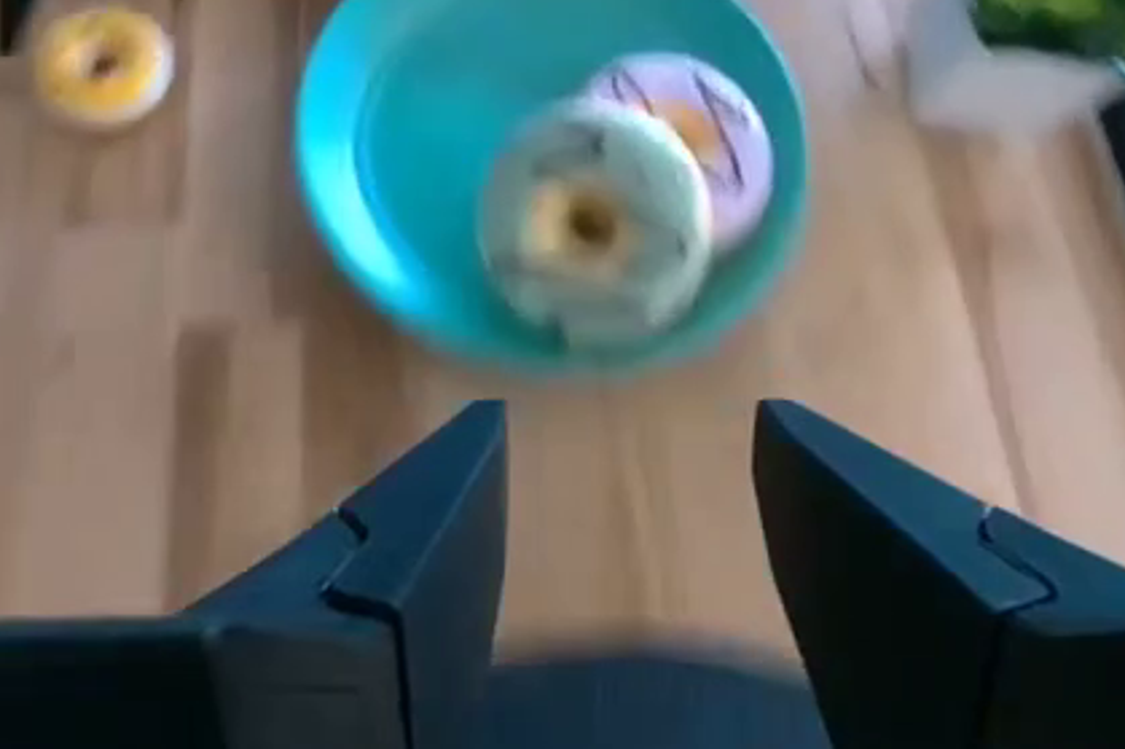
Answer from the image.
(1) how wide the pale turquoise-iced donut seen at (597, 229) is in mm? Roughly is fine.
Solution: 80 mm, roughly.
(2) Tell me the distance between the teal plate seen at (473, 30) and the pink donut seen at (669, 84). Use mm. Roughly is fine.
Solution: Roughly 88 mm in a straight line.
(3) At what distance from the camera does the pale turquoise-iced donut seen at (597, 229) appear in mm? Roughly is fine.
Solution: The pale turquoise-iced donut seen at (597, 229) sits about 301 mm away.
